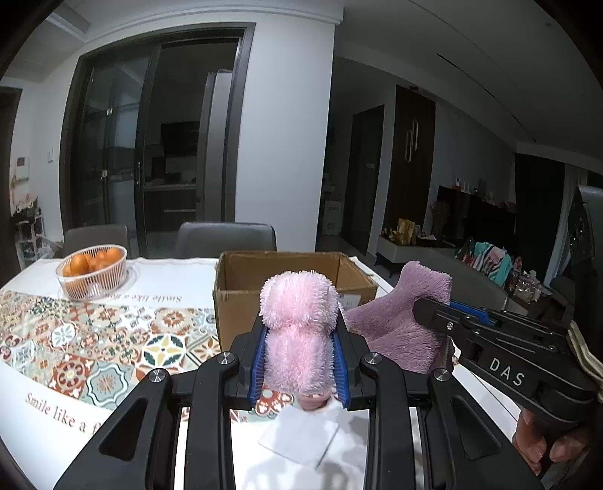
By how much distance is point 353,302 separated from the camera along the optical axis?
324 millimetres

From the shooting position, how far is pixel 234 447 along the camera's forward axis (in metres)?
0.206

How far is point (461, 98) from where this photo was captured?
2009 millimetres

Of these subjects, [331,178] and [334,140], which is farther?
[331,178]

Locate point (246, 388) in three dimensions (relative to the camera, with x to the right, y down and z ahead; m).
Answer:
(-0.017, 0.043, 0.066)

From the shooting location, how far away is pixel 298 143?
4.666ft

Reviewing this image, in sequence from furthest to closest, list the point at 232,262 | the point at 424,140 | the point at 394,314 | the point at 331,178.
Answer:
the point at 331,178, the point at 424,140, the point at 232,262, the point at 394,314

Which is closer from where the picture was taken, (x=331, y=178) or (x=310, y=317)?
(x=310, y=317)

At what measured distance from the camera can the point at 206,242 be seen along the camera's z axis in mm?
771

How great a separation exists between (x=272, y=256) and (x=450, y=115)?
3.490 m

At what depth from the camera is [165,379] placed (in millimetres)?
62

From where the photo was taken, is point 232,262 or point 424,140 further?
point 424,140

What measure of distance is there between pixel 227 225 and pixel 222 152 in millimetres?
912

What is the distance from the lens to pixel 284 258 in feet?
1.415

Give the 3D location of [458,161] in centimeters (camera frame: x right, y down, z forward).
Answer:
(230.1, -137.3, 255.2)

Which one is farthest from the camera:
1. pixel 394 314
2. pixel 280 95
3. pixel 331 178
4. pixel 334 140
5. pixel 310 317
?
pixel 331 178

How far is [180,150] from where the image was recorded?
3007 millimetres

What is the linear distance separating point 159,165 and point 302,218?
290.1 centimetres

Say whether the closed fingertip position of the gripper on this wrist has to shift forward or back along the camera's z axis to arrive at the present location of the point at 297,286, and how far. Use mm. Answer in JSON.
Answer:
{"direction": "back", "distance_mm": 32}

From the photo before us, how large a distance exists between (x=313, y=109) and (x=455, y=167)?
2467 mm

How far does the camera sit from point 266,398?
0.290 meters

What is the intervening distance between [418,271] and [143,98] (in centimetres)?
190.3

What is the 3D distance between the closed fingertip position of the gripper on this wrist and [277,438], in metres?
0.222

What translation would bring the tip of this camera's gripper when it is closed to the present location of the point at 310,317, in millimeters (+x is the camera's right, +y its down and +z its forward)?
(5, -10, -40)

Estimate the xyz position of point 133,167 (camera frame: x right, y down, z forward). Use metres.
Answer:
(-1.193, -0.645, 1.271)

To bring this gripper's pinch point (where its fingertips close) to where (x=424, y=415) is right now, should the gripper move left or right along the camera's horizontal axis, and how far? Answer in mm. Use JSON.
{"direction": "right", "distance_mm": 44}

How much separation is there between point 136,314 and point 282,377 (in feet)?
1.627
